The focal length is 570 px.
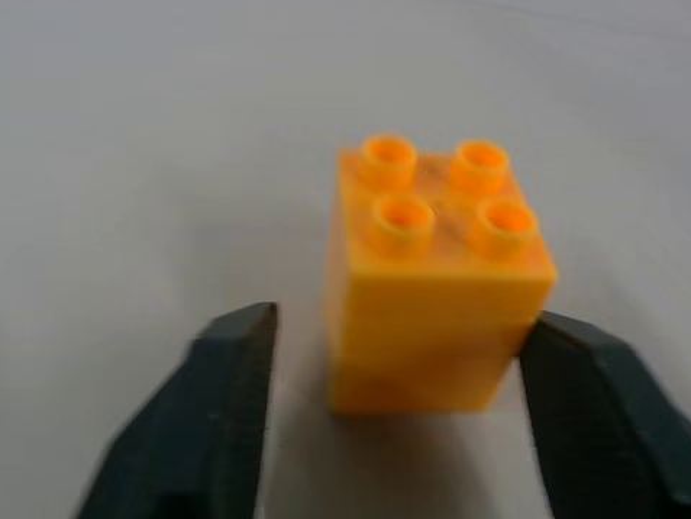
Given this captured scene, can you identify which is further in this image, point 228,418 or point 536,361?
point 536,361

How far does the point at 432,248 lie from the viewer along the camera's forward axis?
3.53 inches

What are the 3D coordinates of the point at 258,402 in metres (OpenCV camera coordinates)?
(-0.014, 0.023, 0.090)

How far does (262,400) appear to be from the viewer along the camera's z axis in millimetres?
94

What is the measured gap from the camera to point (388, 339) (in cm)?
9.5

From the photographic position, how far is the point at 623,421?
6.6 cm

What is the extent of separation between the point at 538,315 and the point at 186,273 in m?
0.077

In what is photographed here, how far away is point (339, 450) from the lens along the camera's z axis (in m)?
0.103

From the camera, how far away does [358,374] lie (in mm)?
102

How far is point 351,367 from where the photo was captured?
0.331 ft

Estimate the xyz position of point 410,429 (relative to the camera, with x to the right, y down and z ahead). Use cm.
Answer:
(1.2, 3.2, 10.7)

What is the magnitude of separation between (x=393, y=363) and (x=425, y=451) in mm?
19

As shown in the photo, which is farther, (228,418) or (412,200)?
(412,200)

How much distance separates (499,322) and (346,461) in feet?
0.123

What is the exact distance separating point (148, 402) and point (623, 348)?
0.065 meters

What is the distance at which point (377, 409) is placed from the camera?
0.109m

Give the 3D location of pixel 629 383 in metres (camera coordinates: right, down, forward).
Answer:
(0.036, 0.016, 0.071)

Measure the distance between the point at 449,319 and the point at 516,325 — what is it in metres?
0.011

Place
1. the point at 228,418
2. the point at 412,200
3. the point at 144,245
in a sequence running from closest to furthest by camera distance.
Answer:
the point at 228,418, the point at 412,200, the point at 144,245

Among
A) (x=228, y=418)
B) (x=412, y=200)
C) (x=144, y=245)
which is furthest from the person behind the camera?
(x=144, y=245)

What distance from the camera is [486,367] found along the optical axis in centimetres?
10.1

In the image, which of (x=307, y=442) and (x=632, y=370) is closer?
(x=632, y=370)

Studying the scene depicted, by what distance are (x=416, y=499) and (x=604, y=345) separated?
4.3 cm
